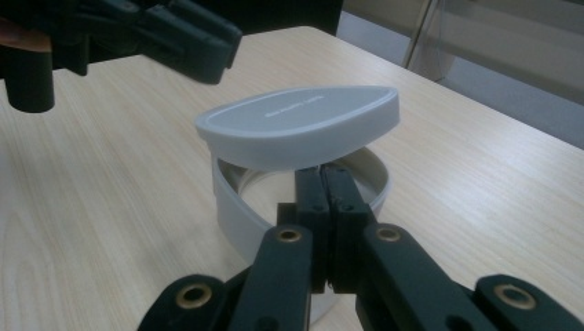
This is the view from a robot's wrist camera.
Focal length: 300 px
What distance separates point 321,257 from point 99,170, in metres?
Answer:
0.265 m.
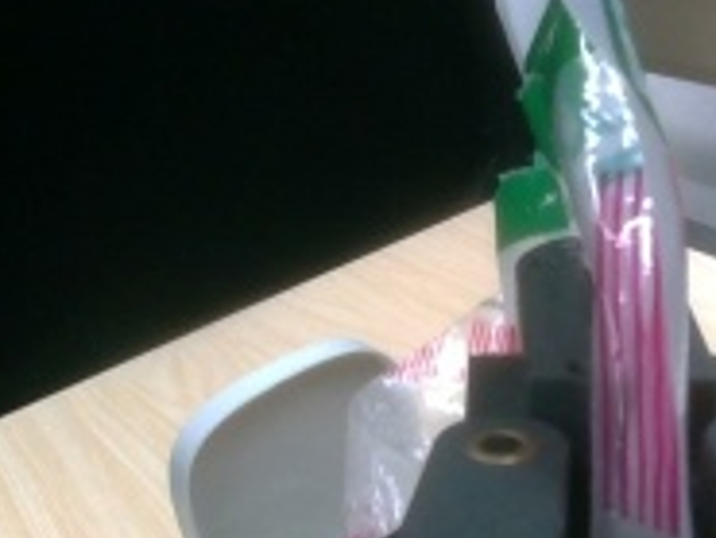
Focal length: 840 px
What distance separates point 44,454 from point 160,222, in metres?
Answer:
0.603 m.
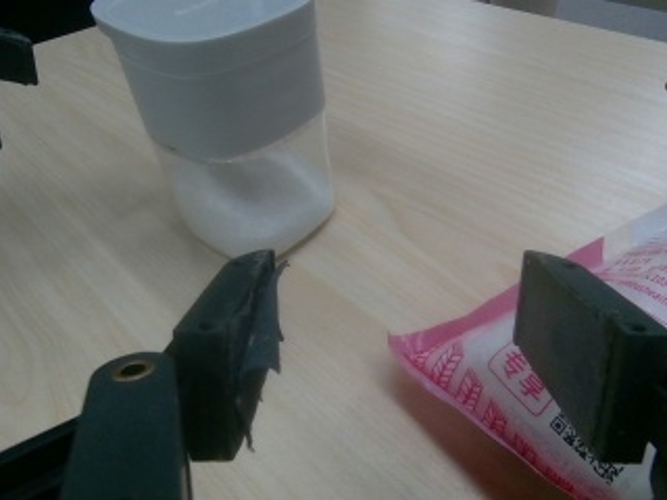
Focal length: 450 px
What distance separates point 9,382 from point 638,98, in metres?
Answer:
0.429 m.
